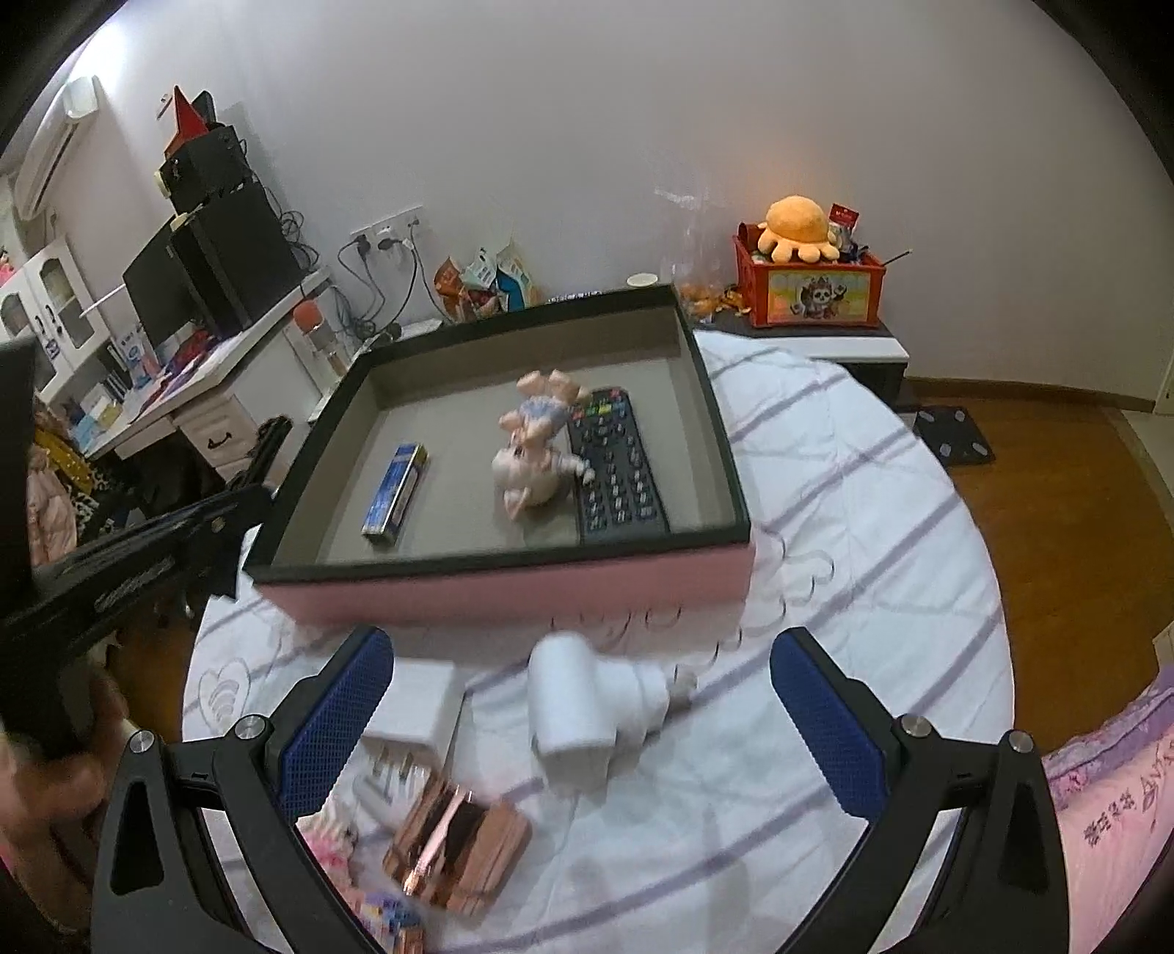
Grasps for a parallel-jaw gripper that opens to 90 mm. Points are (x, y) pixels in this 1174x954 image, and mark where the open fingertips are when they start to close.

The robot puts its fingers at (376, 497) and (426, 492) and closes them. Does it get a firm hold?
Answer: Yes

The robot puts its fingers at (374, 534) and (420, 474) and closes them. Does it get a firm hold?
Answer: No

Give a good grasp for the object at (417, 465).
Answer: [[368, 498], [437, 487]]

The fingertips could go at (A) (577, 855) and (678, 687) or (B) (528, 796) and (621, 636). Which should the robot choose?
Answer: B

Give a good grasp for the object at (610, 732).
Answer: [[516, 768], [677, 656]]

